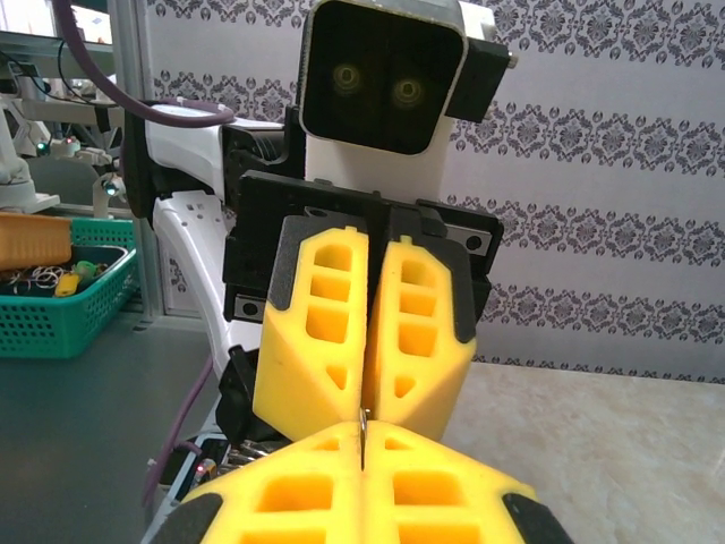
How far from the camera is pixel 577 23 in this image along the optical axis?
561 mm

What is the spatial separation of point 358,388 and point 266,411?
0.096ft

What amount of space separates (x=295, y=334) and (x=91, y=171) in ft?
4.298

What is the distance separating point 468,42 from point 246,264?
10.2cm

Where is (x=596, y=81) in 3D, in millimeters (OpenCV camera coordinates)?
(310, -260, 586)

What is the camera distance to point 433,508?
0.199 feet

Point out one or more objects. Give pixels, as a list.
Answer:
- teal mesh basket (68, 319)

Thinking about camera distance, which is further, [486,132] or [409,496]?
[486,132]

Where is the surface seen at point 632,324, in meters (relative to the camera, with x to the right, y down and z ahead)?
(0.442, 0.078, 0.723)

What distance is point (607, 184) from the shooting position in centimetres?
63.8

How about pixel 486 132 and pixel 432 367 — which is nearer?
pixel 432 367

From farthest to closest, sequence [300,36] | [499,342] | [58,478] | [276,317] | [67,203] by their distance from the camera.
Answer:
[67,203] > [499,342] > [300,36] > [58,478] > [276,317]

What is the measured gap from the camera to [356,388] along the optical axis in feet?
0.327

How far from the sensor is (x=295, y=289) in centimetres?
11.4

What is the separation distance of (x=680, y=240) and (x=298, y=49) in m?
0.622

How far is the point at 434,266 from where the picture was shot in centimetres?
13.1

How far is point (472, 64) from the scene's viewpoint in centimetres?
12.6

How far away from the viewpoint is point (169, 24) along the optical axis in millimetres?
581
